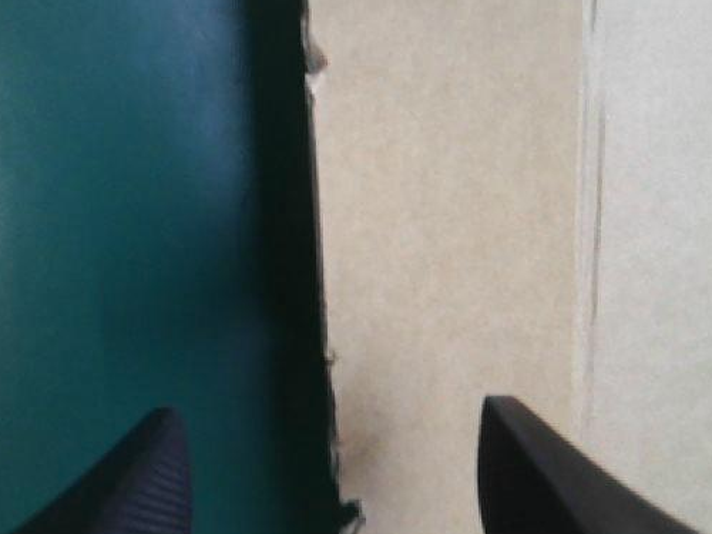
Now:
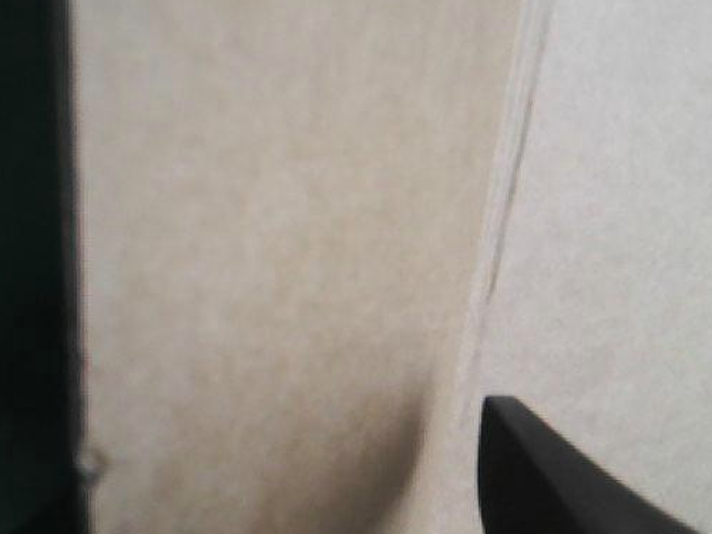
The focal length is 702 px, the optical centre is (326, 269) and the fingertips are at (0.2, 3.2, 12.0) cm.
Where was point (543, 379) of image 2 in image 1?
[654, 388]
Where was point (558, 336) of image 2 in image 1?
[661, 353]
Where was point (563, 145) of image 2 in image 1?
[633, 204]
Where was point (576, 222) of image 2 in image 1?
[657, 261]
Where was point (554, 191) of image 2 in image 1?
[633, 238]
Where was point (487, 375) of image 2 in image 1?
[603, 383]
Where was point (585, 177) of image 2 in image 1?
[659, 226]
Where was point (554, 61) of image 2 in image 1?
[614, 146]
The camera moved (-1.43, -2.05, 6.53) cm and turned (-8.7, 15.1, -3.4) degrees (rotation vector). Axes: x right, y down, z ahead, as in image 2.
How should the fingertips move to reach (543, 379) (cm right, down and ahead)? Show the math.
In image 1: (654, 388)
Lens distortion: small
Corrected for the turn = (654, 388) rotated by (8.7, -15.1, 3.4) degrees = (442, 287)
Shift in x = 442 − 543 = -101 px
Pixels from centre = 442 − 326 = 116 px
Depth = (focal length × move right − pixels from centre × move ahead) / shift = (702 × (-1.43) − 116 × 6.53) / (-101) = (-1003.86 − 757.48) / (-101) = -1761.34 / (-101) = 17.4 cm
Right of the camera = (x − centre x) × depth / focal length = (543 − 326) × 17.4 / 702 = 5.4 cm
Down from the camera = (y − centre y) × depth / focal length = (379 − 269) × 17.4 / 702 = 2.7 cm
Offset = (right, down, depth) − fingertips = (5.4, 2.7, 17.4) − (0.2, 3.2, 12.0) = (5.2, -0.5, 5.4) cm
Between the fingers? no
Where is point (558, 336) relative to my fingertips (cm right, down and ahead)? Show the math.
In image 1: (661, 353)
Lens distortion: small
Corrected for the turn = (661, 353) rotated by (8.7, -15.1, 3.4) degrees = (451, 256)
Shift in x = 451 − 558 = -107 px
Pixels from centre = 451 − 326 = 125 px
Depth = (focal length × move right − pixels from centre × move ahead) / shift = (702 × (-1.43) − 125 × 6.53) / (-107) = (-1003.86 − 816.25) / (-107) = -1820.11 / (-107) = 17.0 cm
Right of the camera = (x − centre x) × depth / focal length = (558 − 326) × 17.0 / 702 = 5.6 cm
Down from the camera = (y − centre y) × depth / focal length = (336 − 269) × 17.0 / 702 = 1.6 cm
Offset = (right, down, depth) − fingertips = (5.6, 1.6, 17.0) − (0.2, 3.2, 12.0) = (5.4, -1.6, 5.0) cm
Between the fingers? no
